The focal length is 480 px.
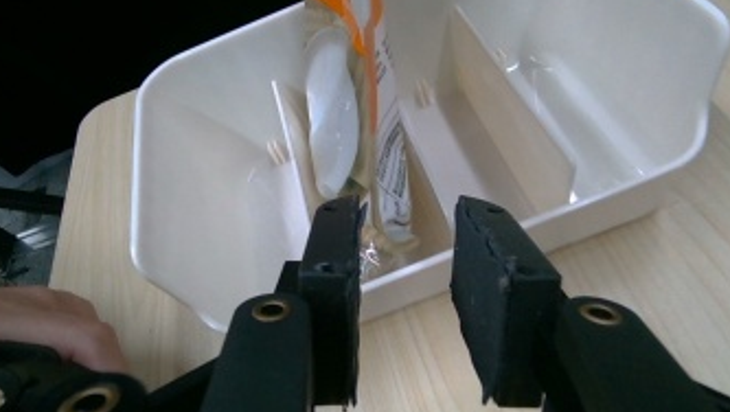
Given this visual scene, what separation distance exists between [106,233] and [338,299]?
1.013ft

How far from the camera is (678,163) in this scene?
0.184m

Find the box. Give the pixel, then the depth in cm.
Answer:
(667, 49), 19.8 cm

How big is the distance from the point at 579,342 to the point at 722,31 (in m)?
0.167

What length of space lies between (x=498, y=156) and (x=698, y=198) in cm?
9.7

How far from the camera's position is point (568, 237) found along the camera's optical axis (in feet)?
0.716

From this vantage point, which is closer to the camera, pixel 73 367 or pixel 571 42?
pixel 73 367

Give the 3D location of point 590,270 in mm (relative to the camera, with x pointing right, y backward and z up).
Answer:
(105, -223, -30)

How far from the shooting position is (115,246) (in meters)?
0.319

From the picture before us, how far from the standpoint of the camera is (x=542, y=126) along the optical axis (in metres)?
0.200

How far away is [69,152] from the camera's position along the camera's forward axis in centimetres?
129.0

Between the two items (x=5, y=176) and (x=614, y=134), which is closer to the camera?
(x=614, y=134)

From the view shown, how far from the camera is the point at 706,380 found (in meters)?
0.188

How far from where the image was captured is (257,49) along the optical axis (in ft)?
0.825

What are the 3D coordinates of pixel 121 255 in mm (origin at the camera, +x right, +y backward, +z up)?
(-161, -314, -33)

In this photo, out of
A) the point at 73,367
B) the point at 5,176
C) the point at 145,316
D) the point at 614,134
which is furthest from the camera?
the point at 5,176

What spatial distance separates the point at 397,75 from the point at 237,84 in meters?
0.094

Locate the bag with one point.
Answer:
[343, 79]

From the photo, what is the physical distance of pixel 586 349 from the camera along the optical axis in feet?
0.202
